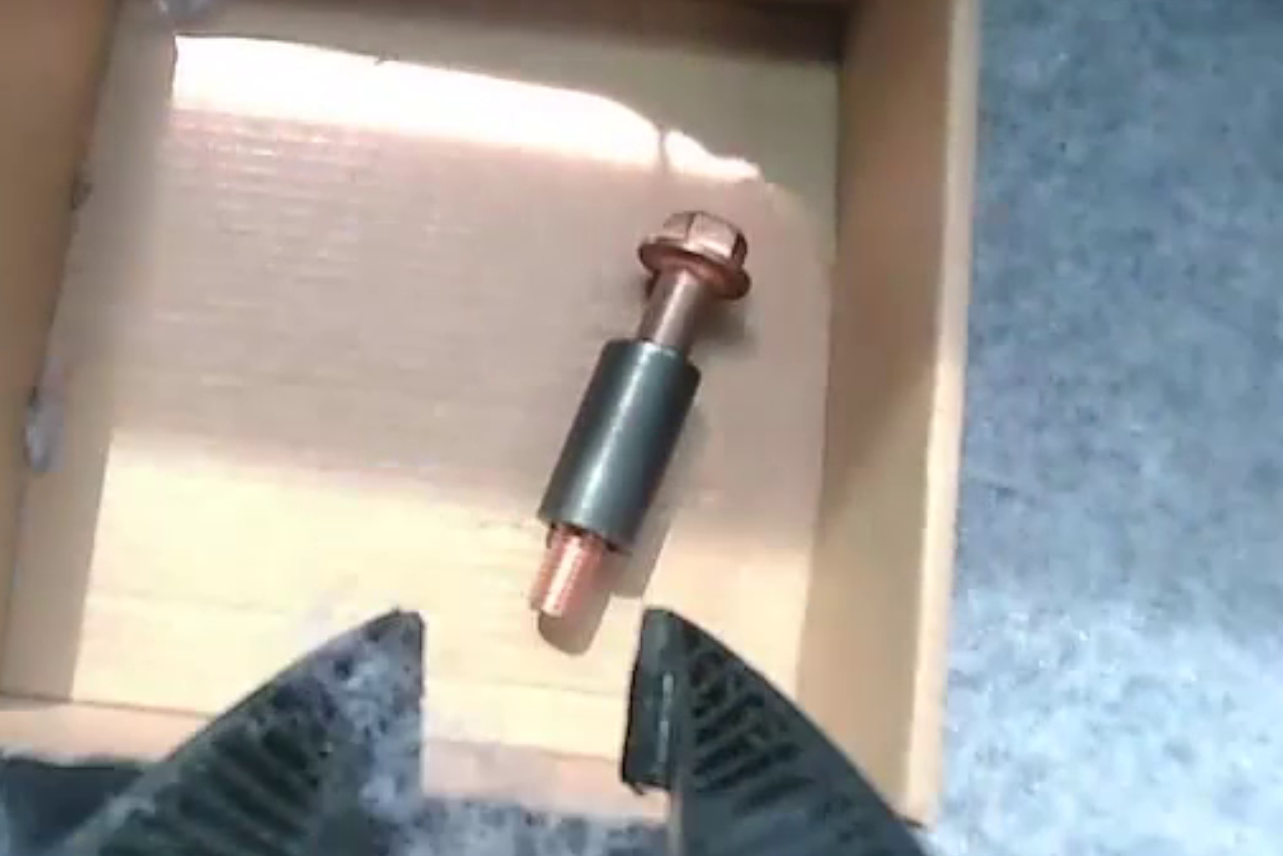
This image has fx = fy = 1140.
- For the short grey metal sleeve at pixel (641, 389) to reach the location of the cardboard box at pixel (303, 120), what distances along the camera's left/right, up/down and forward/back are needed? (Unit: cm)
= left 6.1, then up 5.2, then forward 2.5
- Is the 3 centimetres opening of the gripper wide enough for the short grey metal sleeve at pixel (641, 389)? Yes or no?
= Yes.
